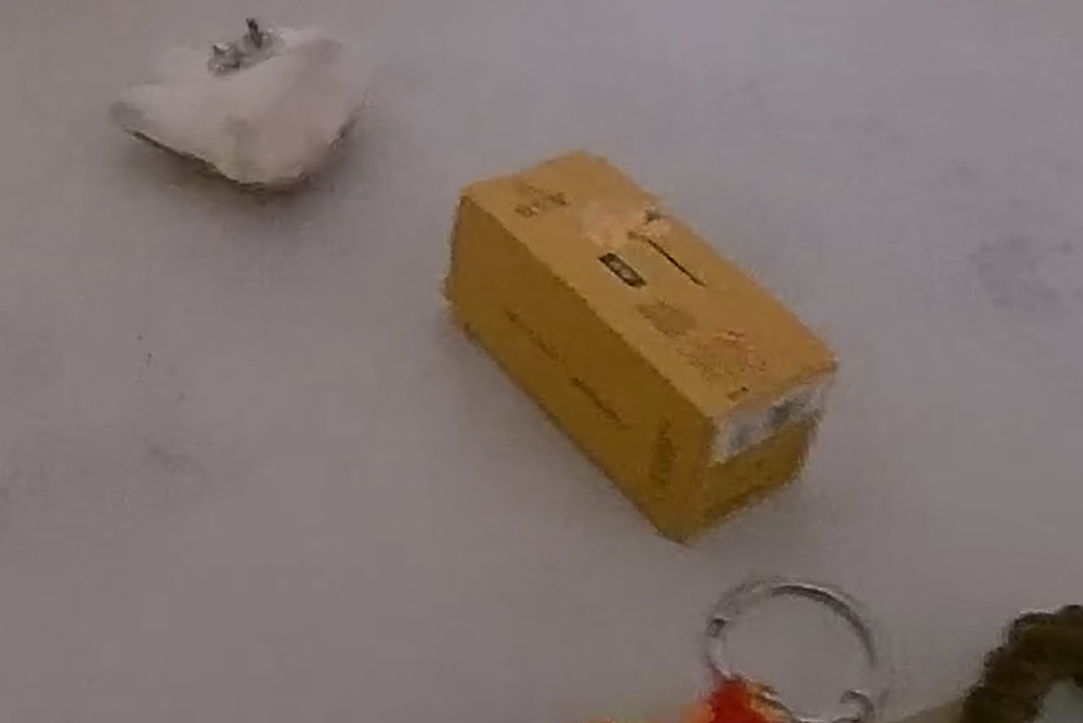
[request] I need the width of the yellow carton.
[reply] The breadth of the yellow carton is about 42 mm.
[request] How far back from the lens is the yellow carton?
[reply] The scene depth at the yellow carton is 198 mm.
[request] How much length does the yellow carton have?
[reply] The length of the yellow carton is about 77 mm.
